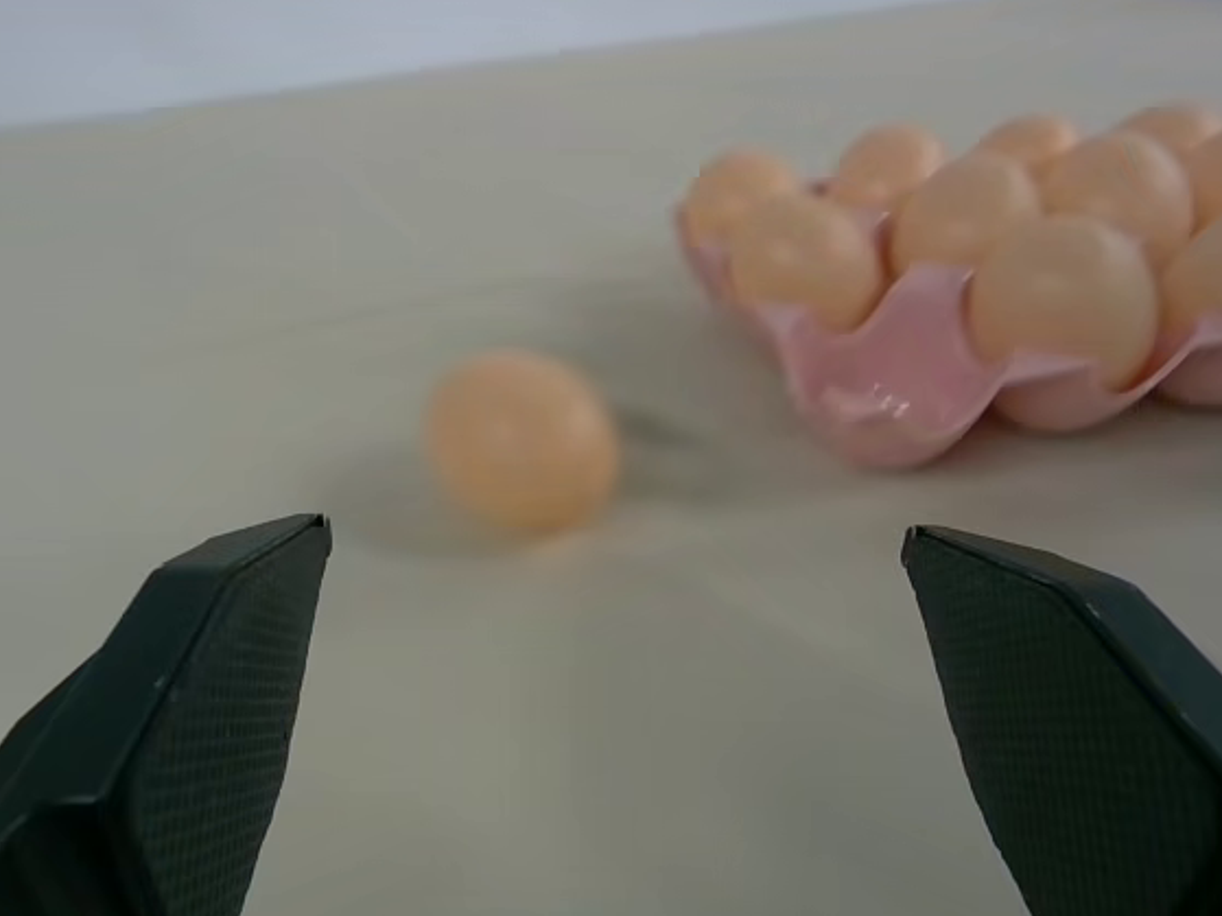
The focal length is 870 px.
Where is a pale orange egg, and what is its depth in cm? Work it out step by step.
Location: (1063, 289)
Edge pixels: (977, 275), (1160, 317)
Size in the image = sqrt((1160 - 977)^2 + (317 - 275)^2) = 188 px
Physical size ≈ 4.1 cm
Distance = focal length * physical size / size in the image = 870 * 4.1 / 188 = 19.0 cm
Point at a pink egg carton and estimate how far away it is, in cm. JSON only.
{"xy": [893, 392], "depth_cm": 20.4}
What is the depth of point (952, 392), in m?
0.20
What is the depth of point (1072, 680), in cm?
7.2
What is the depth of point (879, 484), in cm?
21.2
